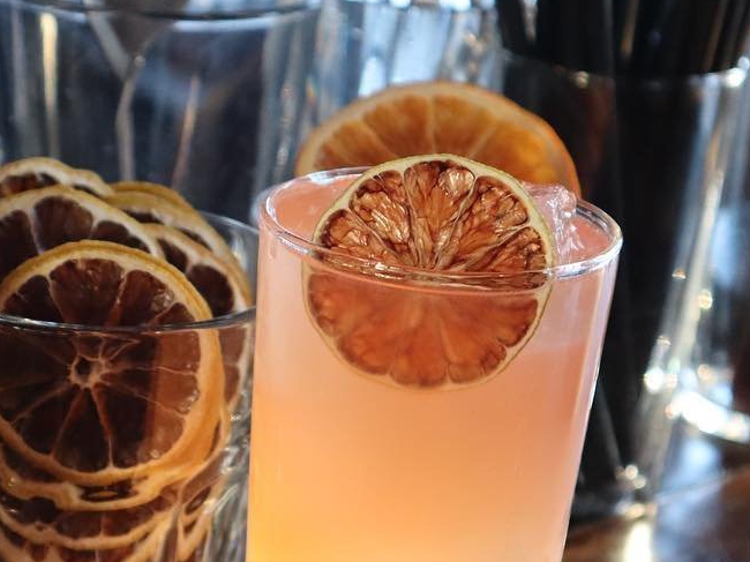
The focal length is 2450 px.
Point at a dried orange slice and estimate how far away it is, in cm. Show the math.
Pixel: (441, 132)
Edge pixels: (319, 128), (564, 145)
Span in the image = sqrt((564 - 319)^2 + (145 - 128)^2) = 246 px
Physical span ≈ 5.6 cm
Distance = focal length * physical span / span in the image = 2450 * 5.6 / 246 = 55.8 cm
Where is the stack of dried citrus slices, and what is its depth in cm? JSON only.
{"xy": [89, 388], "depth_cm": 52.3}
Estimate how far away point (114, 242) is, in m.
0.53
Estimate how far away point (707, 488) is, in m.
0.70
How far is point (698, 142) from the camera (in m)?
0.64
